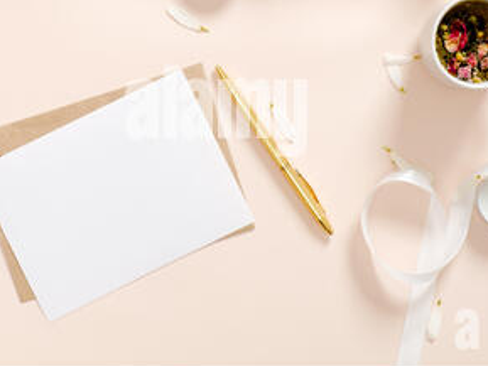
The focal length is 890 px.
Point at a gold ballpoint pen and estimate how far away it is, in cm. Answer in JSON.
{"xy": [277, 154], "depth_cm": 58.7}
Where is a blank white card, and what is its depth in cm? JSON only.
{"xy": [113, 196], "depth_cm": 59.1}
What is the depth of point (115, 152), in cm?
58.9
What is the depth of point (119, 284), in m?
0.594
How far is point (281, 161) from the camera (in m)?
0.586
